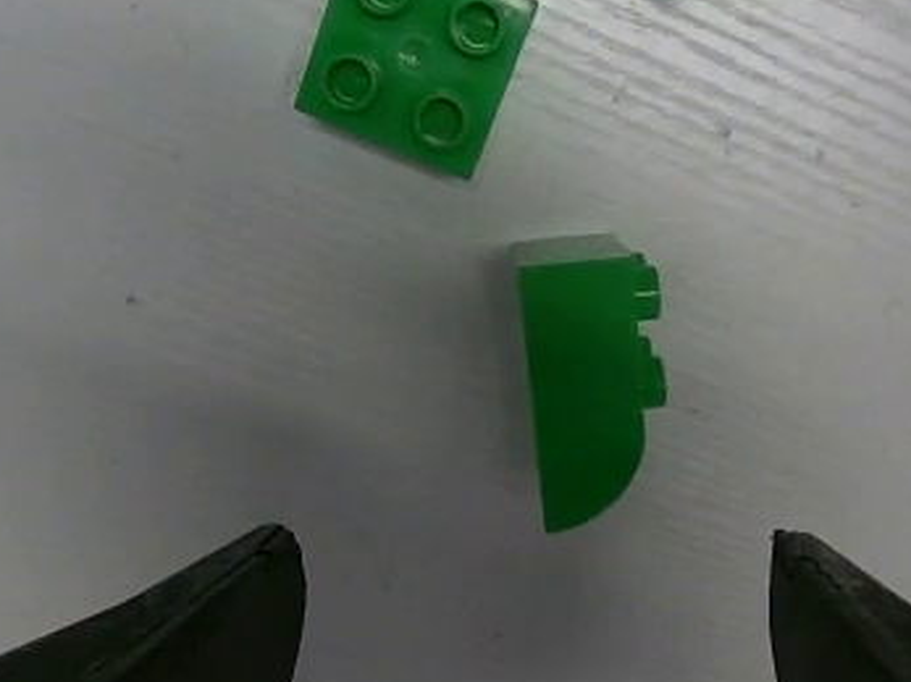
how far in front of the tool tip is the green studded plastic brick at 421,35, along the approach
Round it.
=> 8cm
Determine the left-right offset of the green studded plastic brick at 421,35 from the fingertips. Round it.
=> 2cm left
